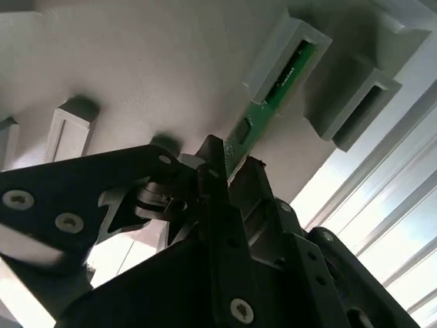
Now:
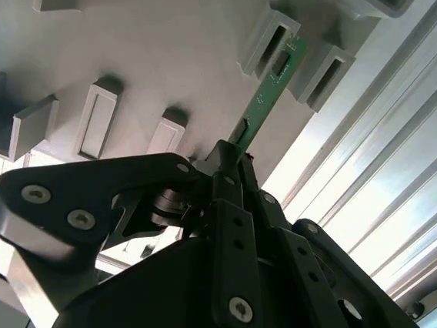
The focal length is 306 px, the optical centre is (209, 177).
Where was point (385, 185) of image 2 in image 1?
[415, 229]
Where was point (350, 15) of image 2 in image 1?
[391, 26]
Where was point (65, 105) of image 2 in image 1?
[25, 131]
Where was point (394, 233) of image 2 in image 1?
[421, 280]
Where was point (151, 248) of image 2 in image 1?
hidden
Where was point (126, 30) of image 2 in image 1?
[101, 40]
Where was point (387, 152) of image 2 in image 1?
[422, 191]
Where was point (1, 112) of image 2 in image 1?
out of view
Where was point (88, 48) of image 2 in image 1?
[52, 62]
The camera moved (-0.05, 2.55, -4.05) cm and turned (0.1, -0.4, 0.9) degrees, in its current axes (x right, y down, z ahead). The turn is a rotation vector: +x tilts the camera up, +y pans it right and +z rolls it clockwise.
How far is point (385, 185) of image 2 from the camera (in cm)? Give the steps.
In image 1: (415, 229)
Lens distortion: small
Without the rotation = (415, 229) rotated by (-0.1, 0.4, -0.9) degrees = (419, 227)
Parallax in y = 227 - 185 = 42 px
Pixels from centre = 227 - 177 = 50 px
Depth = (focal length * move down - pixels from centre * move ahead) / parallax = (306 * 2.55 - 50 * (-4.05)) / 42 = (780.3 - (-202.5)) / 42 = 982.8 / 42 = 23.4 cm
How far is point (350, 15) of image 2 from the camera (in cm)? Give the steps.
In image 1: (391, 26)
Lens distortion: small
Without the rotation = (391, 26) rotated by (-0.1, 0.4, -0.9) degrees = (391, 23)
Parallax in x = 391 - 350 = 41 px
Pixels from centre = 391 - 209 = 182 px
Depth = (focal length * move right - pixels from centre * move ahead) / parallax = (306 * (-0.05) - 182 * (-4.05)) / 41 = (-15.3 - (-737.1)) / 41 = 721.8 / 41 = 17.6 cm
